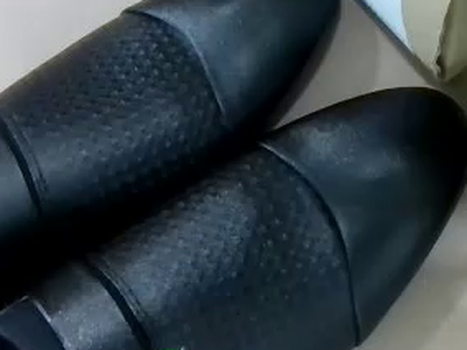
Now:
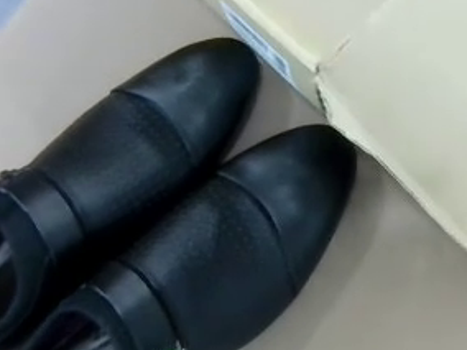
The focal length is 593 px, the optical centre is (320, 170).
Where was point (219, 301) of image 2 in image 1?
[239, 345]
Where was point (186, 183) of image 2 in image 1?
[211, 155]
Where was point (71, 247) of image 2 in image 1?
[16, 233]
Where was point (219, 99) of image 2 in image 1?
[275, 34]
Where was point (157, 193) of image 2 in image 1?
[162, 164]
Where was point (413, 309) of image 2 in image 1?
out of view
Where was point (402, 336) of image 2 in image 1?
out of view
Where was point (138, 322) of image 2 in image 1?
out of view
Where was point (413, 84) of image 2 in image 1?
out of view
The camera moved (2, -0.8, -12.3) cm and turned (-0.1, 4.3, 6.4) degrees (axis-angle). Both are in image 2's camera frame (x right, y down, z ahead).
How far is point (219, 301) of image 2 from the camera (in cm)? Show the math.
Same point in image 1: (239, 345)
Lens distortion: too large to triangulate
Depth by eye: about 32.0 cm
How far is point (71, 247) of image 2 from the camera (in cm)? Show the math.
Same point in image 1: (16, 233)
Lens distortion: too large to triangulate
Depth by eye: about 30.0 cm
